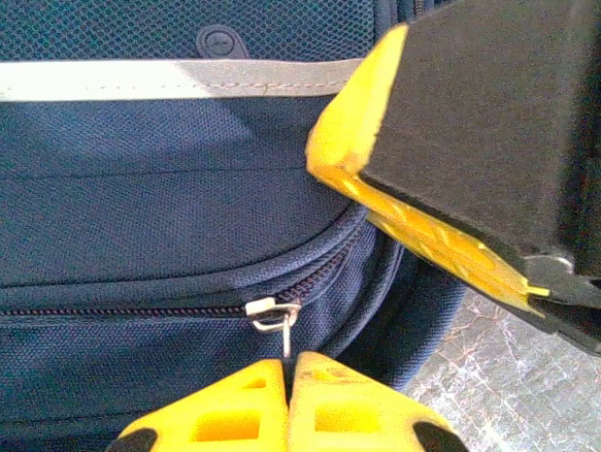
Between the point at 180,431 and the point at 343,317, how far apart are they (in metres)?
0.067

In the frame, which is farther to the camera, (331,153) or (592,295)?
(331,153)

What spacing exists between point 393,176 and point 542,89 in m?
0.027

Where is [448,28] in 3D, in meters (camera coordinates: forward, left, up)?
(0.078, -0.028, 0.038)

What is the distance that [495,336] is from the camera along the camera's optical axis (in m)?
0.198

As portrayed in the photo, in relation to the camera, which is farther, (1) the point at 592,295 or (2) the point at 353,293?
(2) the point at 353,293

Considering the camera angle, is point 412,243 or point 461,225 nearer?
point 461,225

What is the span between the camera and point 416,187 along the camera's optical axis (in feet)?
0.227

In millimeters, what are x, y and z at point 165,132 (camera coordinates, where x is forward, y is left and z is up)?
(110, 37, 26)

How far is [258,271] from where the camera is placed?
109mm

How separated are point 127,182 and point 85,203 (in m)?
0.012

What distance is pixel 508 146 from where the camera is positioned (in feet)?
0.210

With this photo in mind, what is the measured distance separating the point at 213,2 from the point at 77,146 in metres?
0.054

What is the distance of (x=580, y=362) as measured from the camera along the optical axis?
20.2cm

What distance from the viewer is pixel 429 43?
79 mm

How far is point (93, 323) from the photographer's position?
4.24 inches

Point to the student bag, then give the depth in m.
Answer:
[122, 207], 0.108 m

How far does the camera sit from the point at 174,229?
0.360 ft
